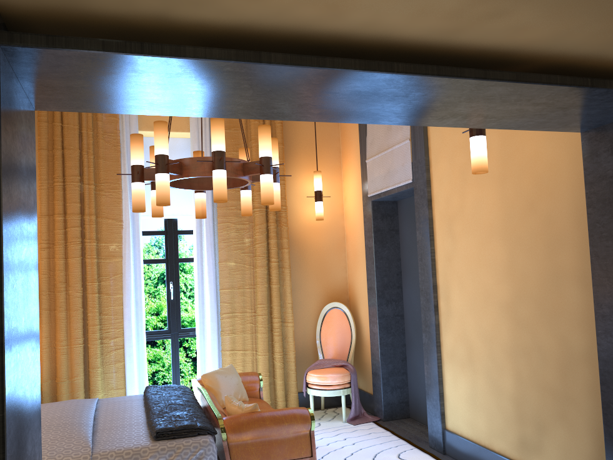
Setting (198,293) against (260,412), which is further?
(198,293)

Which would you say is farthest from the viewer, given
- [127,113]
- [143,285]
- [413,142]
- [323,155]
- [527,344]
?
[323,155]

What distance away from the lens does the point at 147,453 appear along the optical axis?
3151 mm

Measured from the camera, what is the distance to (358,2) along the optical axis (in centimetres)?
148

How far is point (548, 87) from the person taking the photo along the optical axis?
6.54ft

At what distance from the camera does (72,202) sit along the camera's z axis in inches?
205

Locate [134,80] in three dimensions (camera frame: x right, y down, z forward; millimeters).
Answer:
(-537, -463, 1733)

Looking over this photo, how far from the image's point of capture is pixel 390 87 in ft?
6.29

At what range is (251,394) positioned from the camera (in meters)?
4.93

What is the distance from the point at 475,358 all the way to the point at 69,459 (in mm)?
2713

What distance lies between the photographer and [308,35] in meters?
1.67

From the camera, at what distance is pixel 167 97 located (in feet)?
6.25

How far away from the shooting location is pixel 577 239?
3053mm

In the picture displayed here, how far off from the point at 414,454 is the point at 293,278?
7.60ft

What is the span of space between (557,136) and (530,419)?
1.73 meters

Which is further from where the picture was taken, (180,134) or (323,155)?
(323,155)

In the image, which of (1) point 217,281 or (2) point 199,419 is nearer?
(2) point 199,419

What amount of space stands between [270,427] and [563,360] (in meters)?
1.79

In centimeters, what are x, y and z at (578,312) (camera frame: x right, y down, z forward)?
(150, 46, 306)

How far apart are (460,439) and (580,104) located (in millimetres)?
2810

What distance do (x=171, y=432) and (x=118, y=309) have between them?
7.58ft

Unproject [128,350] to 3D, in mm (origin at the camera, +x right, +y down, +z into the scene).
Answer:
(-1708, 1160, 5296)

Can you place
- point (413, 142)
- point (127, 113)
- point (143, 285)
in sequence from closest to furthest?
point (127, 113) → point (413, 142) → point (143, 285)
